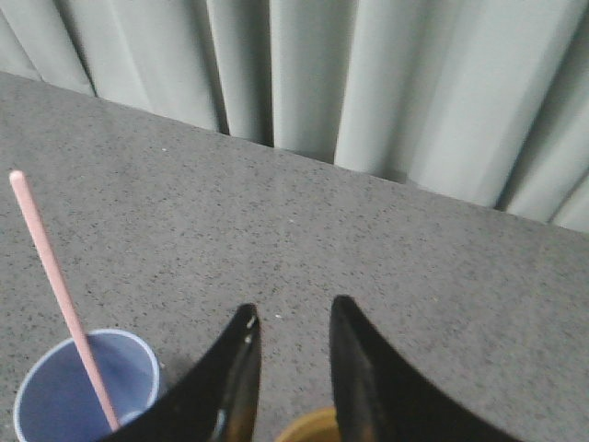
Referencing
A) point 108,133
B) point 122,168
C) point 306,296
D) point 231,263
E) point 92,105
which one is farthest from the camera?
point 92,105

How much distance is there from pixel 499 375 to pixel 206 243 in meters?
0.288

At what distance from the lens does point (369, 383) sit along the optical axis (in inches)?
2.99

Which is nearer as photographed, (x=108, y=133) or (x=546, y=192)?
(x=546, y=192)

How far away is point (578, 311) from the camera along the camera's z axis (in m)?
0.406

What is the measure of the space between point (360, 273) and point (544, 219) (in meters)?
0.211

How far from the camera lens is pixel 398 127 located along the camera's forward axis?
50.8 cm

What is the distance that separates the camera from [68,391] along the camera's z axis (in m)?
0.282

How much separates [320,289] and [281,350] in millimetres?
70

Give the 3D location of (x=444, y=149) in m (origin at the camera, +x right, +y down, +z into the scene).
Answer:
(0.162, -0.065, 0.484)

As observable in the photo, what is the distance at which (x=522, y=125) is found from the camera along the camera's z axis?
41.8 centimetres

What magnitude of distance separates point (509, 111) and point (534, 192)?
10.2 cm

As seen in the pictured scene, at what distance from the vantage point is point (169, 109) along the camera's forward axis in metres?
0.594

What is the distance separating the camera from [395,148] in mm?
531

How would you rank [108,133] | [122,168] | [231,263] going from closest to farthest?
[231,263], [122,168], [108,133]

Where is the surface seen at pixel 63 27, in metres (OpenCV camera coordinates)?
(-0.289, -0.232, 0.580)

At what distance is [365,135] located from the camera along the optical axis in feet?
1.654

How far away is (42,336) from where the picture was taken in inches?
15.52

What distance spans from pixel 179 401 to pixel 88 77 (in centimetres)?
65.9

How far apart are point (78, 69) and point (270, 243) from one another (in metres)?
0.384

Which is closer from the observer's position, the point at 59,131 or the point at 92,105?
the point at 59,131

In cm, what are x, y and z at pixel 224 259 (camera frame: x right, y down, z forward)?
(-6.7, 4.8, 44.8)
